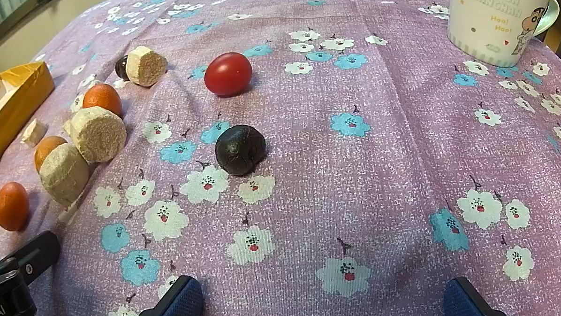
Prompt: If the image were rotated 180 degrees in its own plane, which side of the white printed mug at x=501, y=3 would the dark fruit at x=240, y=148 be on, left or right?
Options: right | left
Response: right

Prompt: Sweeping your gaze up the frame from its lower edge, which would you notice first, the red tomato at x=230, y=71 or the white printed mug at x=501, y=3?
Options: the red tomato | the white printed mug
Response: the red tomato

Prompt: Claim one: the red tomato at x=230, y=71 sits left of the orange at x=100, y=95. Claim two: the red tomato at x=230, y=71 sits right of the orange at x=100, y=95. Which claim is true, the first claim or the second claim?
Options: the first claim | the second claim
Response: the second claim

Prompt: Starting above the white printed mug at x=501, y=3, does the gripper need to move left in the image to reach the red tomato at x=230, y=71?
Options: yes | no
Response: yes

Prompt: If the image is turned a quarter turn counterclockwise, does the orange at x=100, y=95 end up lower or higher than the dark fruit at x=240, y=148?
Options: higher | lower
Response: lower

